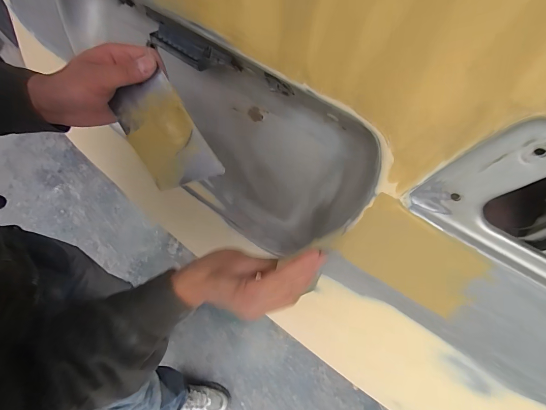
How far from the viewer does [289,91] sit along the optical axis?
0.349 metres

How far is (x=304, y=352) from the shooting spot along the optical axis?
1227 millimetres

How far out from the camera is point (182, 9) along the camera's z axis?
0.342 m

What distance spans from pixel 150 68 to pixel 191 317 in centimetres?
117.2

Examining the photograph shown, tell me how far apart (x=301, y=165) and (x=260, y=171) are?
73mm

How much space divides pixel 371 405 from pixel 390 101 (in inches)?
48.40

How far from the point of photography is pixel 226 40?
12.70 inches

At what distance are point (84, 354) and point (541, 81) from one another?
451 mm

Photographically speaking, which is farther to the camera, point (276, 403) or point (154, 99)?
point (276, 403)

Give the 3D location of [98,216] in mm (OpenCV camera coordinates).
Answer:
(-875, 57, 1495)

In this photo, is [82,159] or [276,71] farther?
[82,159]

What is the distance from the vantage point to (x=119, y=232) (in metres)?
1.442

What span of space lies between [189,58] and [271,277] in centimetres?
28.9

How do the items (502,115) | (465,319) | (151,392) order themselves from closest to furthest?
(502,115) < (465,319) < (151,392)

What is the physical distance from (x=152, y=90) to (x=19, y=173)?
1852 millimetres

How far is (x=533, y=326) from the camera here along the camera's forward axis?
29.2cm

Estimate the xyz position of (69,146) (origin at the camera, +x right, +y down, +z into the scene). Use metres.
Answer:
(-1.171, -0.335, 1.716)

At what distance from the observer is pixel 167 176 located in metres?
0.303

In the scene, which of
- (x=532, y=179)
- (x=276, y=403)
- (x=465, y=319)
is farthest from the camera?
(x=276, y=403)

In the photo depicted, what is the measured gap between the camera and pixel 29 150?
1.700 metres

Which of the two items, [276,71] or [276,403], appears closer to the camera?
[276,71]

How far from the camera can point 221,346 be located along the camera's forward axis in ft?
4.034

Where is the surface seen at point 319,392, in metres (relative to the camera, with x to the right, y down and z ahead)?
(0.175, 0.713, 1.136)
